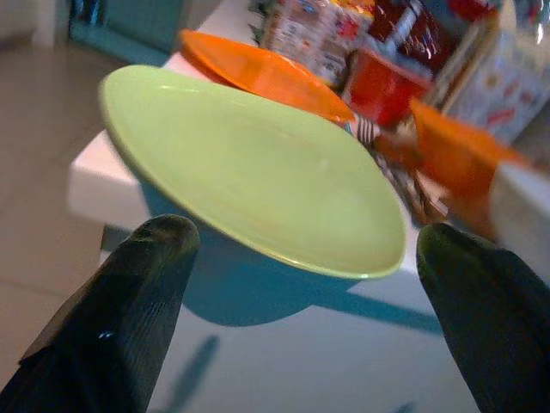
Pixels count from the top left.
depth of the surface at column 248, row 40:
562 millimeters
depth of the surface at column 444, row 47:
540 millimeters
depth of the surface at column 119, row 268:
70 millimeters
